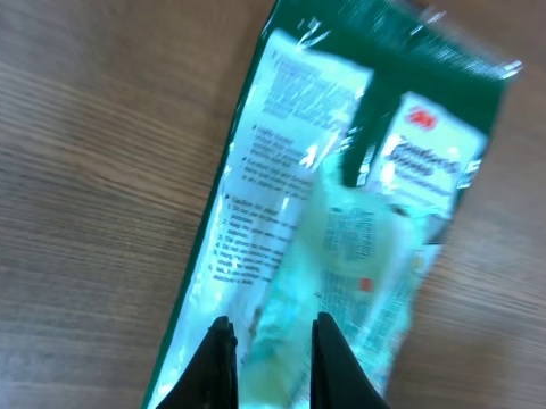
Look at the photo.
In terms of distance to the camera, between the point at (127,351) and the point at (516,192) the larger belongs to the point at (516,192).
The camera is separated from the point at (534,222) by 23.7 centimetres.
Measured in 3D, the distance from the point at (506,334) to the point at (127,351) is 23.8 centimetres.
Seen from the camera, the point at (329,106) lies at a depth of 17.4 centimetres.
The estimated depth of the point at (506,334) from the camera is 24.3 centimetres.
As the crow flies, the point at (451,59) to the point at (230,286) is 16.4 centimetres.
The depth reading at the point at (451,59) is 19.2 centimetres.
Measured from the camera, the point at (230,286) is 17.2 centimetres away.
